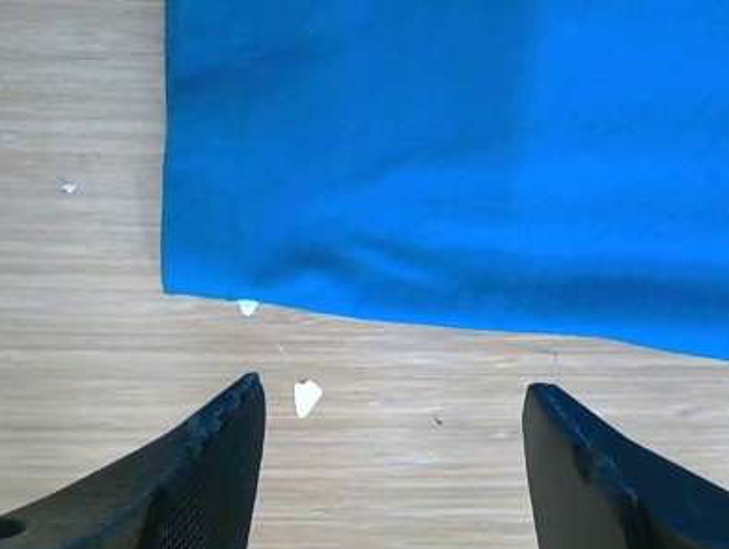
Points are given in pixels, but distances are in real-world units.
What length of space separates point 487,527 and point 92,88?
211 millimetres

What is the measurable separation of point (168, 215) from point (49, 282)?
1.84 inches

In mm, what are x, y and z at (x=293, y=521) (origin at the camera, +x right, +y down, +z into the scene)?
(-27, 96, 282)

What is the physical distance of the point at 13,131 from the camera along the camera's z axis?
20.0 centimetres

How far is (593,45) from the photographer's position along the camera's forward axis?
0.186 meters

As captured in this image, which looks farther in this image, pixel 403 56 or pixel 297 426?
pixel 297 426

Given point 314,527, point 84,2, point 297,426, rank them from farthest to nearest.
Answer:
point 314,527 → point 297,426 → point 84,2

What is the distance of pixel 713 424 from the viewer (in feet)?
0.850

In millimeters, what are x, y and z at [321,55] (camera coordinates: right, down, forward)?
(-10, -55, 188)

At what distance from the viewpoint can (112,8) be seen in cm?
18.4

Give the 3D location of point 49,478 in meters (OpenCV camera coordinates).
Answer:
(-0.113, 0.074, 0.268)

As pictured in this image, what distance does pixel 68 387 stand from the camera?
246 millimetres

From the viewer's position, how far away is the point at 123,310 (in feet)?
0.755

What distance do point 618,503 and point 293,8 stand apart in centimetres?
14.2

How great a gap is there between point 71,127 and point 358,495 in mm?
162

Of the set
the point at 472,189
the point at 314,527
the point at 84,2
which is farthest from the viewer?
the point at 314,527

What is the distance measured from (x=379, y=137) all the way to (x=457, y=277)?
0.164 feet

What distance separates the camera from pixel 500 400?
252 mm

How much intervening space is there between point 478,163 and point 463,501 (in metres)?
0.140

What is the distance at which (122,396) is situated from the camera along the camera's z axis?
0.248 metres

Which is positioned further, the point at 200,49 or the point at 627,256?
the point at 627,256

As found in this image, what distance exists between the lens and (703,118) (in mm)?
196

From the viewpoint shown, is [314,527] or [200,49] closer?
[200,49]
